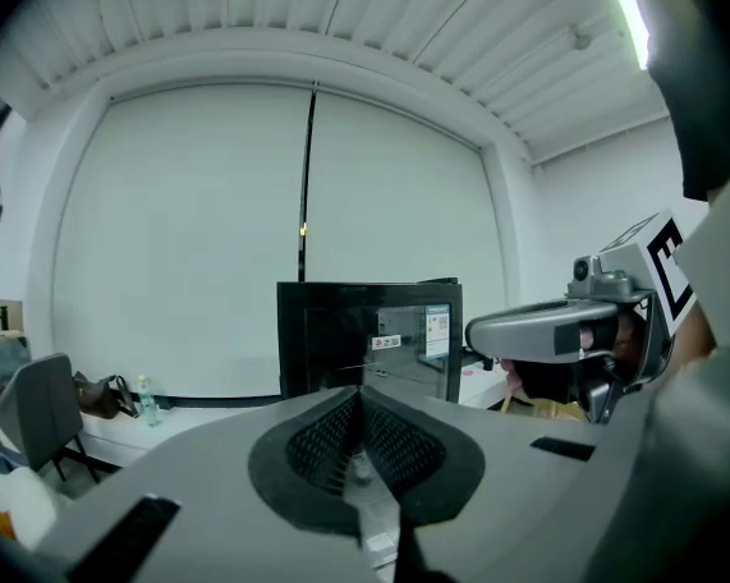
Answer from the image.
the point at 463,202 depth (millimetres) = 1453
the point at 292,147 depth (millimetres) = 950
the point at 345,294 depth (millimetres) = 302
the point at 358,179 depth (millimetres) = 1122
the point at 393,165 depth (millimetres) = 1222
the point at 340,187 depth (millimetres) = 1079
